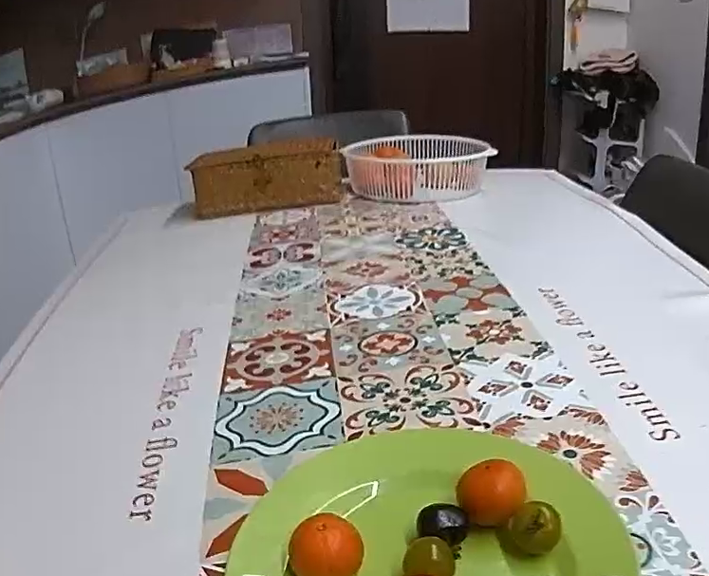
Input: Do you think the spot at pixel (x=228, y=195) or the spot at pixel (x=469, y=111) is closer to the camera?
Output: spot at pixel (x=228, y=195)
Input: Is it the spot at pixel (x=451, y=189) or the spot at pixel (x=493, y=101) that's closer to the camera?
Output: spot at pixel (x=451, y=189)
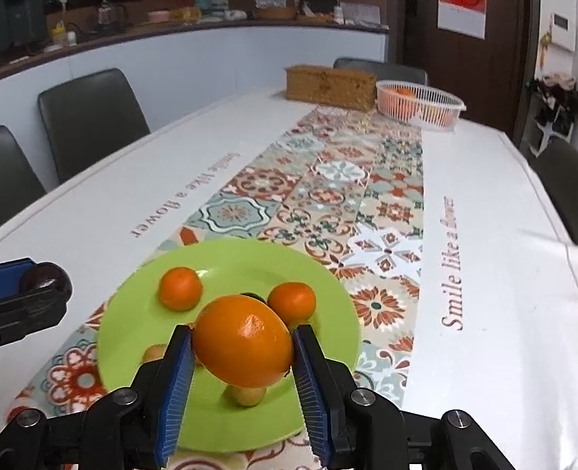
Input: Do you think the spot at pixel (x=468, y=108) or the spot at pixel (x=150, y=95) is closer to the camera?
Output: spot at pixel (x=150, y=95)
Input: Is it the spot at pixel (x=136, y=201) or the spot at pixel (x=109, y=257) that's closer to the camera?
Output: spot at pixel (x=109, y=257)
